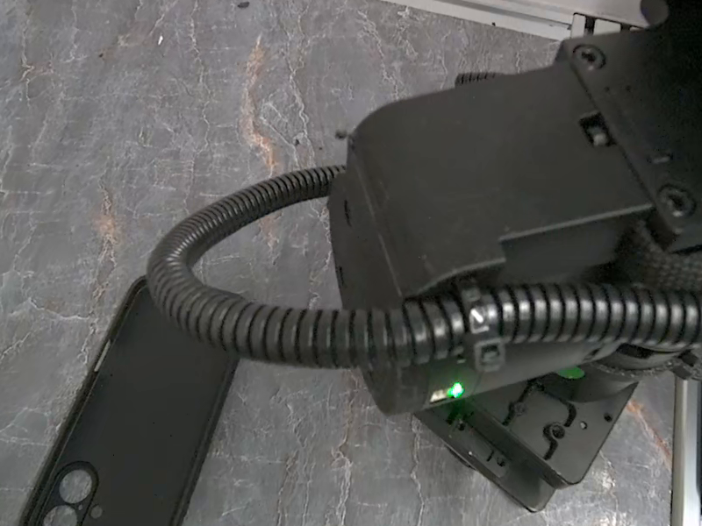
the point at (200, 11) farther than the point at (189, 392) by (centimetres) = 15.8
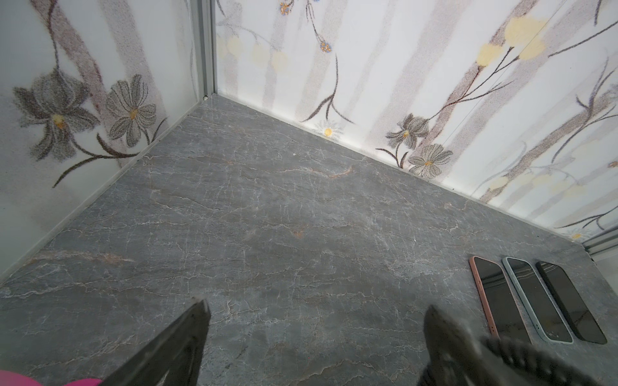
the point at (347, 51) farther than the point at (251, 229) by (centimetres) = 11.2
